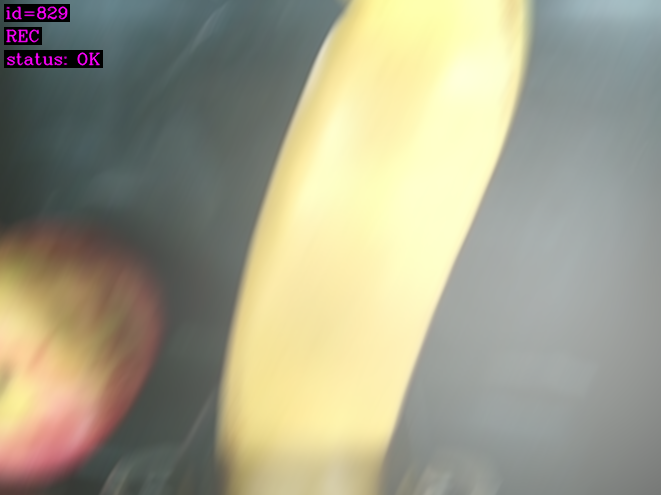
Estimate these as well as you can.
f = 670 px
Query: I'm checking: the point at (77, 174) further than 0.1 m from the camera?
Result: Yes.
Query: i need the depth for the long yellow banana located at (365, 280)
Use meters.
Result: 0.112
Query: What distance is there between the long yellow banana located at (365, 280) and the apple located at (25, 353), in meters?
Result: 0.119
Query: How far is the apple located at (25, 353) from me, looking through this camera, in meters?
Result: 0.188
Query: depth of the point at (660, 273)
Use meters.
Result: 0.234
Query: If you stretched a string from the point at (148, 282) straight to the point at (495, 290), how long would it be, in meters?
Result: 0.121
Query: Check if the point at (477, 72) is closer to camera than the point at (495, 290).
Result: Yes.
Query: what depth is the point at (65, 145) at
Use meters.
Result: 0.238
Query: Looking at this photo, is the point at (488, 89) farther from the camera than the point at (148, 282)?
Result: No.
